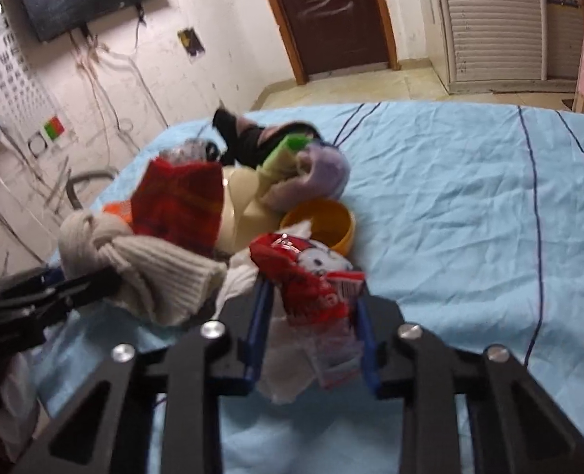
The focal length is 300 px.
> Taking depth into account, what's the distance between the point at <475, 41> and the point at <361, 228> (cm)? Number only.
191.6
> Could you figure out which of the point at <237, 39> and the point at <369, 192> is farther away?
point at <237, 39>
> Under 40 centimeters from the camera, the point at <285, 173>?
yep
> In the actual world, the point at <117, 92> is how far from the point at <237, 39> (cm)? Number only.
137.1
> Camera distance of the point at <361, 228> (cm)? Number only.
18.0
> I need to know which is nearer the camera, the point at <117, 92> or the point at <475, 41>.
point at <117, 92>
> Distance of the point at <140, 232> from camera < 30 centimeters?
yep
